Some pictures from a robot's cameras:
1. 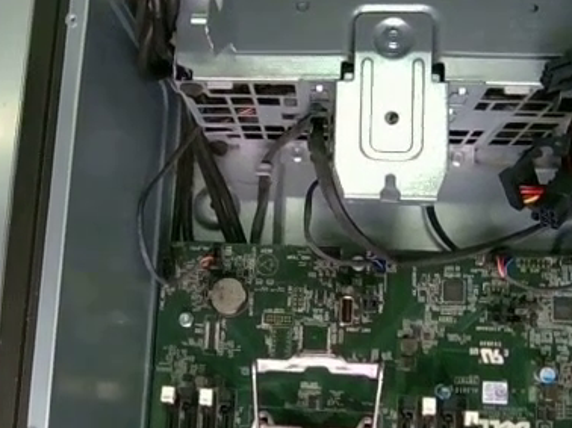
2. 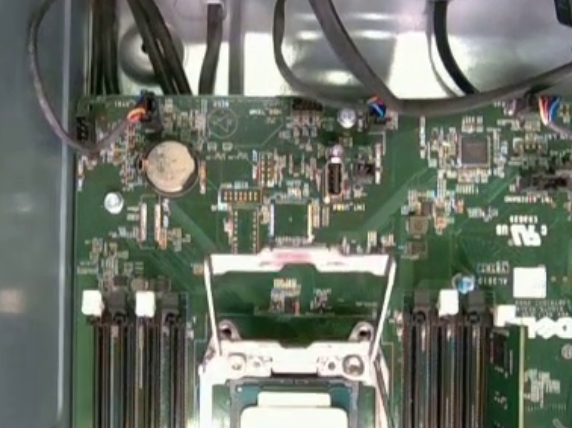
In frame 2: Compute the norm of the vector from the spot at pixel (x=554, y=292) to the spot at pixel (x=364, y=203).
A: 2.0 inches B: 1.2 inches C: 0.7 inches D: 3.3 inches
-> D: 3.3 inches
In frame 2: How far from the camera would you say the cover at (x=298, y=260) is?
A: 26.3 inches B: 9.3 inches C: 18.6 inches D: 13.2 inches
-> B: 9.3 inches
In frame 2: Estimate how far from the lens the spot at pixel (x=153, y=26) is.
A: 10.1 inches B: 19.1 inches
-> A: 10.1 inches
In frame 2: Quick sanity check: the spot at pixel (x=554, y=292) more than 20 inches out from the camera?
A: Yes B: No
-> B: No
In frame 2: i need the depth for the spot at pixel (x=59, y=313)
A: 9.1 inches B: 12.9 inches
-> A: 9.1 inches
